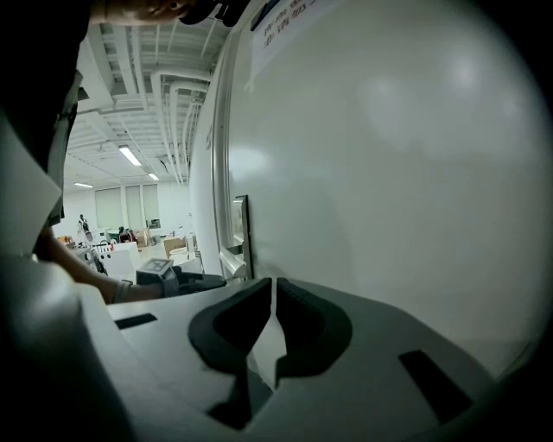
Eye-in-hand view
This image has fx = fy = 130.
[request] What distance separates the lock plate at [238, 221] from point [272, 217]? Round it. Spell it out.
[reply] Five inches
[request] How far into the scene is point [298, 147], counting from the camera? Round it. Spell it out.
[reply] Six inches
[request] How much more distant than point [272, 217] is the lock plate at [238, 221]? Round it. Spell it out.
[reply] Three inches
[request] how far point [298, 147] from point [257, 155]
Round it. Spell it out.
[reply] Four inches
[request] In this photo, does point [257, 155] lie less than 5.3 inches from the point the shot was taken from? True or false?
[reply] False
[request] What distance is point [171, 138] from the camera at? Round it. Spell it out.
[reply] Sixty-two inches
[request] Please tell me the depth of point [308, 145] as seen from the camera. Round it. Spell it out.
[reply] Five inches
